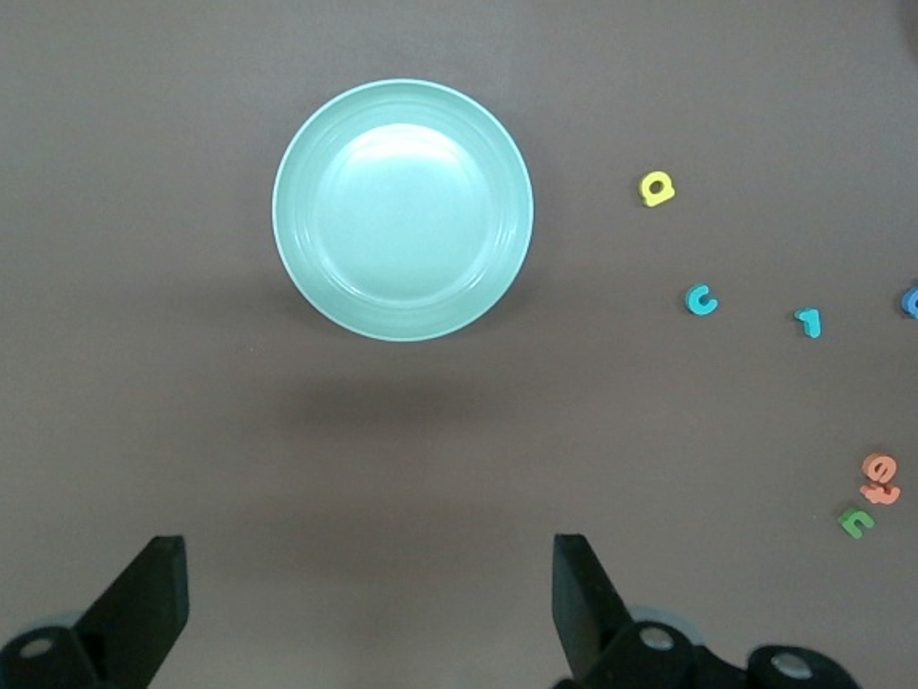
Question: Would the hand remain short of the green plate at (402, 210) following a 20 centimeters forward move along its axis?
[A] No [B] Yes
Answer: B

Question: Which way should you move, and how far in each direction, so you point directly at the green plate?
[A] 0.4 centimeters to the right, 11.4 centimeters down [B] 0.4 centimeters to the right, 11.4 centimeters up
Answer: B

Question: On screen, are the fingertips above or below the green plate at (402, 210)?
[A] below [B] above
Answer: A

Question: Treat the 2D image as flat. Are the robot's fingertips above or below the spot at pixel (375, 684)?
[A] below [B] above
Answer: B

